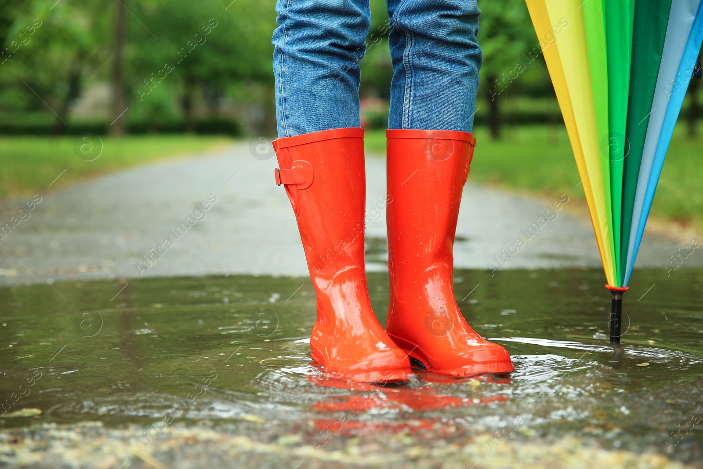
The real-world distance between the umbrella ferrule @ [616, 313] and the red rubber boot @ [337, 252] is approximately 0.4 m.
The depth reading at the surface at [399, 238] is 1.7 m.
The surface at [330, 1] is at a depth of 1.6 m.
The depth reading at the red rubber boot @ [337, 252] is 1.6 m.
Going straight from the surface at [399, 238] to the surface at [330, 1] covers 0.3 m.
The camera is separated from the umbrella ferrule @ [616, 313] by 1.7 m.
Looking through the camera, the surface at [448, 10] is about 1.6 m away.
